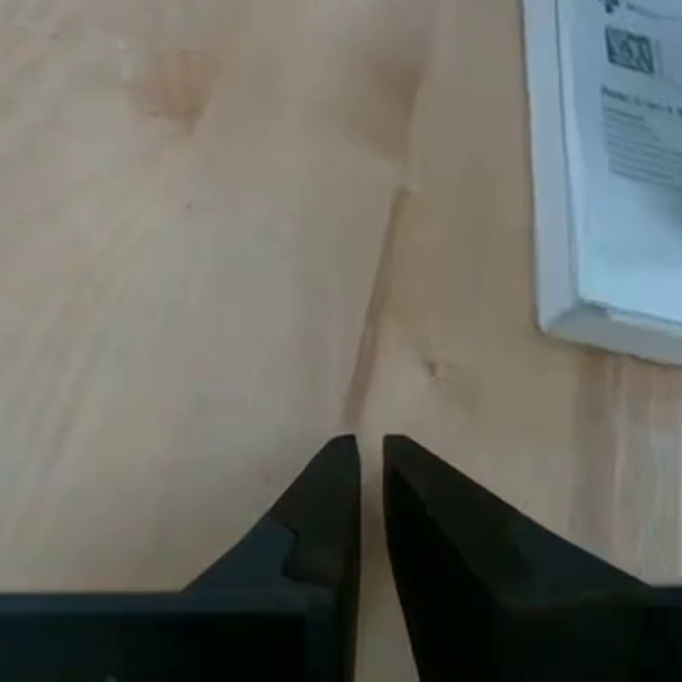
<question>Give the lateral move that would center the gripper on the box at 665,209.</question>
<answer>right 2.6 inches</answer>
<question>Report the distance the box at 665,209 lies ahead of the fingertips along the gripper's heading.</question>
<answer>1.4 inches</answer>
